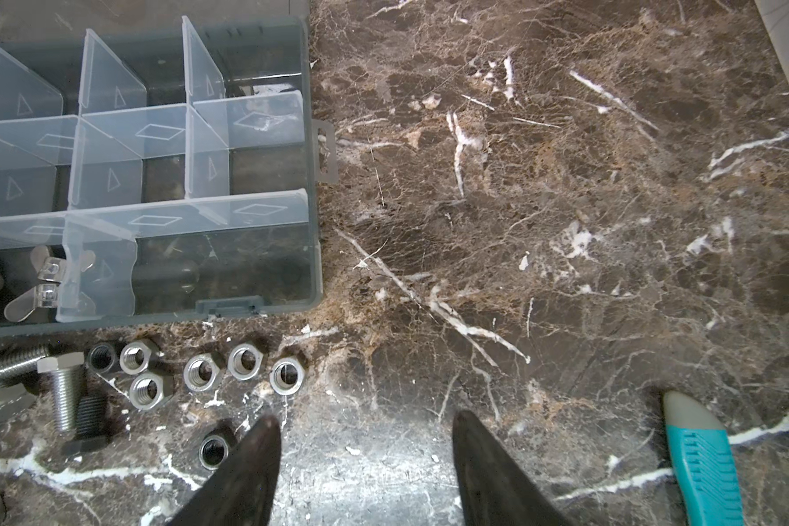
Query: Turn the photo upside down with a half-turn. Is the dark nut at pixel 214,450 then to the right or left of the black screw at pixel 89,419? Format: JSON
Result: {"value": "left"}
Query: The gripper is over the black screw at pixel 89,419 and must go to the dark nut at pixel 214,450. Which way across the image should it move, left or right? Format: JSON
Result: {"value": "right"}
